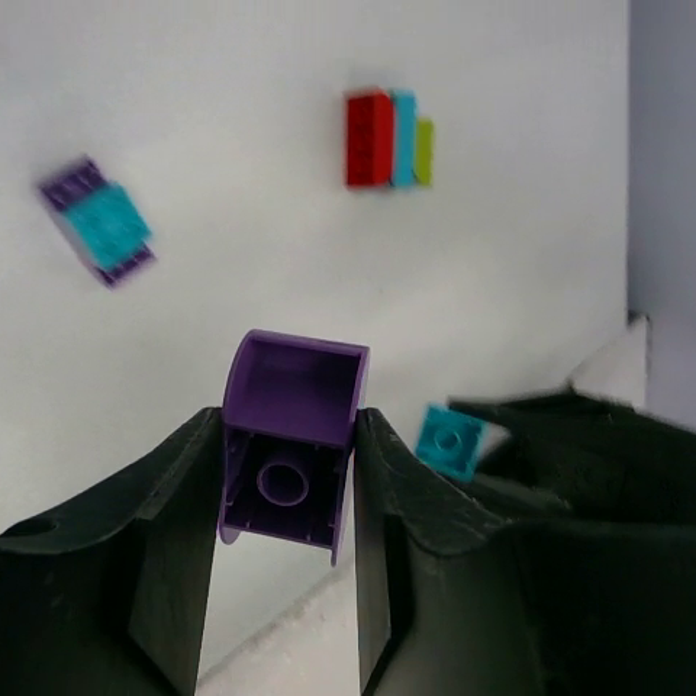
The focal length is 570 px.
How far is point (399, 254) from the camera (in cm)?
45.4
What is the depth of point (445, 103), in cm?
44.7
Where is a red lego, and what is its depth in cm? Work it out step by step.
Location: (371, 116)
Edge pixels: (369, 90), (369, 186)
Apparent span = 186 - 90 = 96 px
Actual span ≈ 6.1 cm
Distance = focal length * actual span / apparent span = 570 * 6.1 / 96 = 36.2 cm
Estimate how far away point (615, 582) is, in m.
0.032
